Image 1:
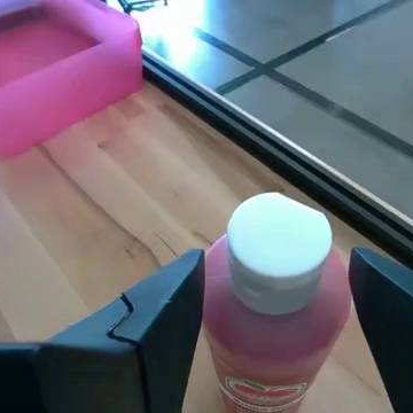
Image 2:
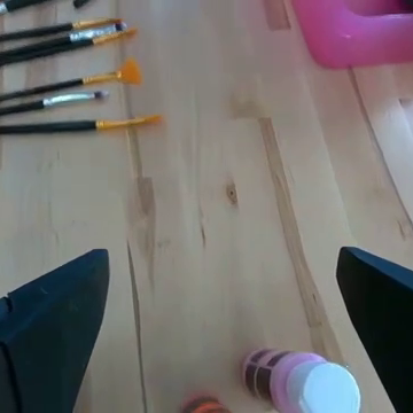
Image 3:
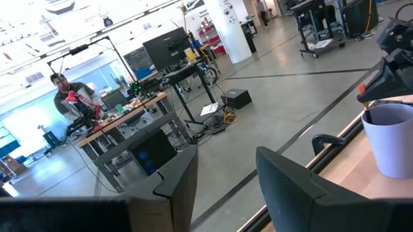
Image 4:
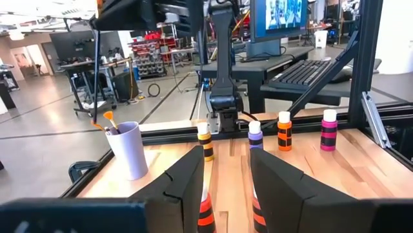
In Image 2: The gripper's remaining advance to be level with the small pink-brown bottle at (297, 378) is 36 mm.
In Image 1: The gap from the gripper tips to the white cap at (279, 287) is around 16 mm.
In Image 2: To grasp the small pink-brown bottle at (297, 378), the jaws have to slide right.
